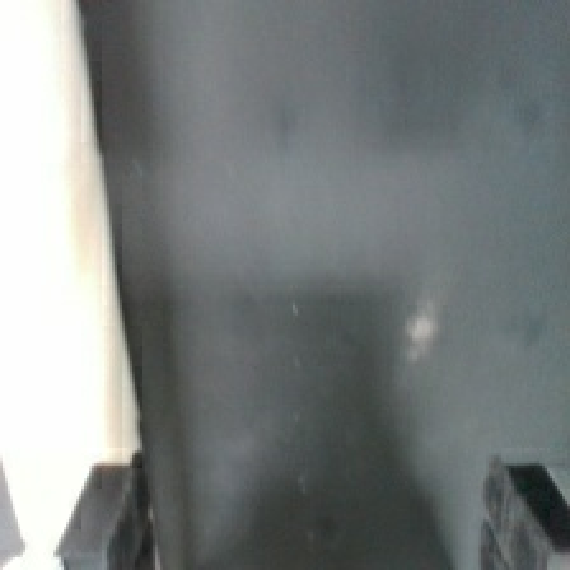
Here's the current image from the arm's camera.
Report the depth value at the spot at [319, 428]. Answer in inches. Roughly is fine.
5 inches.

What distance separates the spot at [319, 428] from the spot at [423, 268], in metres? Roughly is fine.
0.05 metres.

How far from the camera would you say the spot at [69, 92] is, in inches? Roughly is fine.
4 inches.

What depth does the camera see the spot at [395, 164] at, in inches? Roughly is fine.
4 inches.

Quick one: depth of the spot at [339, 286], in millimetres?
123 millimetres.

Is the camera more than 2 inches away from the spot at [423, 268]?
Yes.

